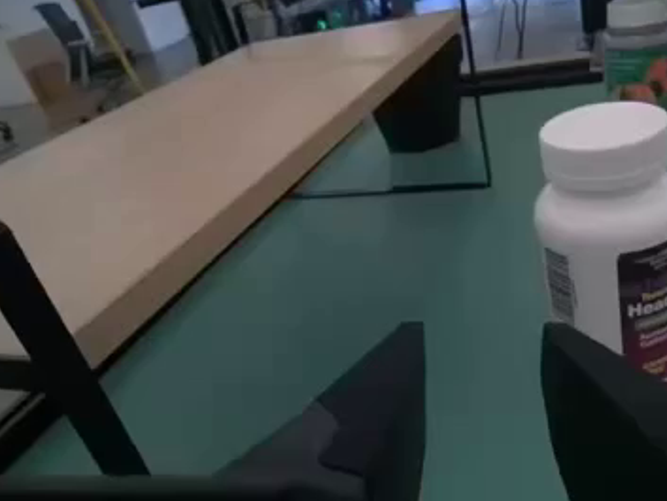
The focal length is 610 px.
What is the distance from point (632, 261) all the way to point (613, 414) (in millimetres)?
164

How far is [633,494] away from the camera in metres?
0.065

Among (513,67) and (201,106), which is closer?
(201,106)

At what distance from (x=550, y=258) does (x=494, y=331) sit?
11.6 centimetres

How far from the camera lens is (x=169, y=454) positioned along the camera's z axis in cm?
33.6

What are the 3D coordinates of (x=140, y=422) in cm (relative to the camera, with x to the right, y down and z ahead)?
(-10.8, 9.8, 36.9)

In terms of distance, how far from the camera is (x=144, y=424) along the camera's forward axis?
1.203ft

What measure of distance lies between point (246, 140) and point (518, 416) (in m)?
0.178

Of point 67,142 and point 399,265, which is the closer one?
point 67,142

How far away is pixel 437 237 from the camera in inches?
17.93

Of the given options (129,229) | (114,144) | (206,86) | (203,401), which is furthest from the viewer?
(206,86)

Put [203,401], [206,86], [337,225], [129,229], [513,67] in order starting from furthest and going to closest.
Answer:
[513,67]
[337,225]
[206,86]
[203,401]
[129,229]

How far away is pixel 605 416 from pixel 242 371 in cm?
32.6

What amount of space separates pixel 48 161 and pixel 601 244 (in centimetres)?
27.3

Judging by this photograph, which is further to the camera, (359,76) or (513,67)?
(513,67)

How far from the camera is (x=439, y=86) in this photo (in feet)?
1.929

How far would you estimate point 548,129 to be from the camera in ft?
0.768

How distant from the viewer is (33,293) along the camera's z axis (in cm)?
15.2

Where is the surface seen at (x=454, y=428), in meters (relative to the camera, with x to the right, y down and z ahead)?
(0.058, 0.085, 0.288)

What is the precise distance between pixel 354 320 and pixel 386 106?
0.961 ft

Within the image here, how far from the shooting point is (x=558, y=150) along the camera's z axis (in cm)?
21.9

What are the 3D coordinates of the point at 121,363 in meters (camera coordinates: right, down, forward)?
(-0.137, 0.075, 0.429)

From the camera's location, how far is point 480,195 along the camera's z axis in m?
0.494
